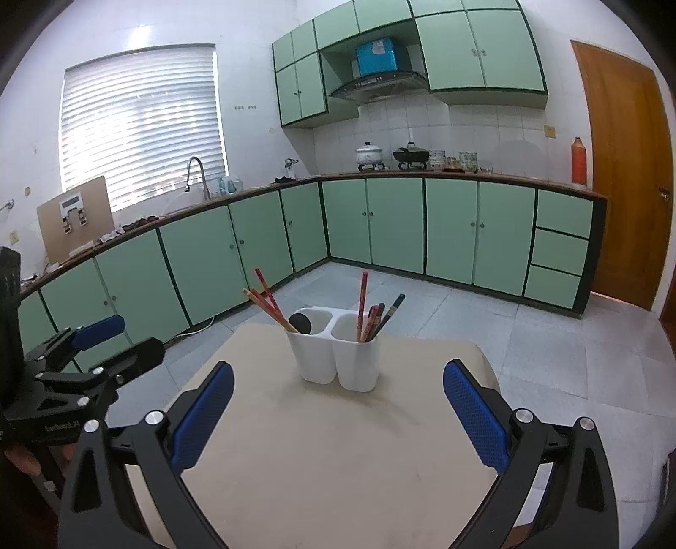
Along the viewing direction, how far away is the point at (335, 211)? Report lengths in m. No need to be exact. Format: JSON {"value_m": 2.13}
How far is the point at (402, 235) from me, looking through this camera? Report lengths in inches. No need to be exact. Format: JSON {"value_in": 71}
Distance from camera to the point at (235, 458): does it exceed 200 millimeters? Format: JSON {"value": true}
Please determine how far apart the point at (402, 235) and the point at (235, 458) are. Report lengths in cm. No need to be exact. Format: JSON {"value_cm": 174}
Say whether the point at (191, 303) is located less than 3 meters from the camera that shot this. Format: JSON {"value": true}
